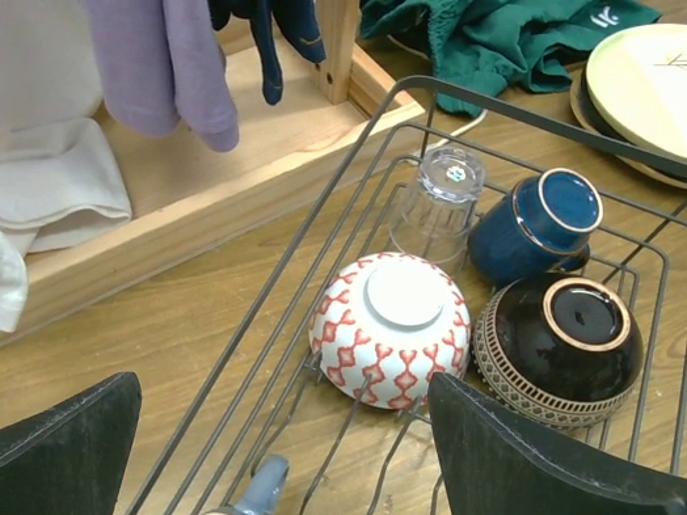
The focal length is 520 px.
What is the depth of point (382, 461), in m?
0.356
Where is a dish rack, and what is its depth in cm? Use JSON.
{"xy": [363, 511], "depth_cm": 34.0}
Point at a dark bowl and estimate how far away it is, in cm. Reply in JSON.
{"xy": [556, 337], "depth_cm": 31.2}
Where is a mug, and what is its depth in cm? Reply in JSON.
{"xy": [535, 232], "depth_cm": 34.3}
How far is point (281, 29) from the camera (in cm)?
29.2
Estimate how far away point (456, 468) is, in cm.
12.5
